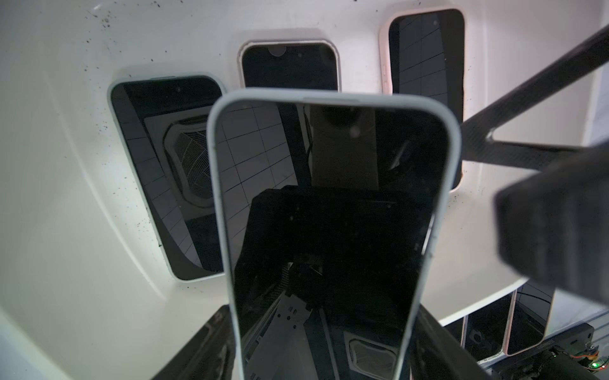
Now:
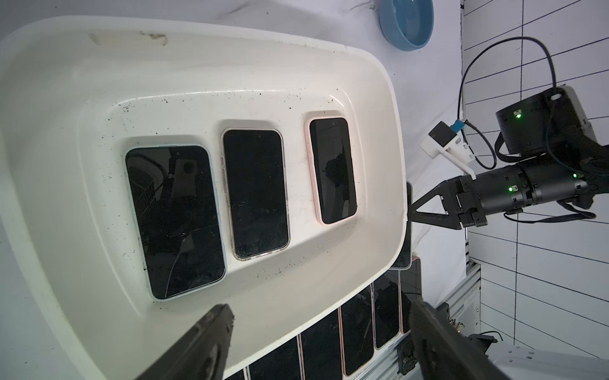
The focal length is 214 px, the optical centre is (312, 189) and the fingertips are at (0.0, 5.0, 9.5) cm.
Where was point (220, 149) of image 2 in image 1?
[239, 81]
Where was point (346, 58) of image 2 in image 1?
out of view
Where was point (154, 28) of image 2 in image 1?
out of view
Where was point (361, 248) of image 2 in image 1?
[465, 250]
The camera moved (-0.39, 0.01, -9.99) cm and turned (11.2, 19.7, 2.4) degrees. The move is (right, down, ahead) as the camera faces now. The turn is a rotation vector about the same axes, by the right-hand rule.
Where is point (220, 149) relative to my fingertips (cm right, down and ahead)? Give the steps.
Same point in image 1: (239, 81)
Lens distortion: small
Corrected for the turn = (239, 81) rotated by (-11.2, -19.7, -2.4) degrees = (148, 119)
Disparity in x = 148 - 220 = -72 px
Pixels from centre = 148 - 312 = -164 px
Depth = (focal length · move right - pixels from centre · move ahead) / disparity = (214 · (-0.39) - (-164) · (-9.99)) / (-72) = (-83.46 - 1638.36) / (-72) = -1721.82 / (-72) = 23.9 cm
Right of the camera ≈ -10.3 cm
Down from the camera ≈ -4.2 cm
From the fingertips = (right, down, depth) - fingertips = (-10.3, -4.2, 23.9) - (0.0, 5.0, 9.5) = (-10.3, -9.2, 14.4) cm
Would closing now pinch that exact spot? no
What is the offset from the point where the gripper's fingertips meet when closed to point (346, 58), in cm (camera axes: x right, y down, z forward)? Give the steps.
Same point in image 1: out of view, so can't triangulate
Depth by eye ≈ 24.5 cm
Right of the camera ≈ 3.9 cm
Down from the camera ≈ -14.1 cm
From the fingertips = (right, down, depth) - fingertips = (3.9, -14.1, 24.5) - (0.0, 5.0, 9.5) = (3.9, -19.1, 15.0) cm
Would closing now pinch that exact spot? no
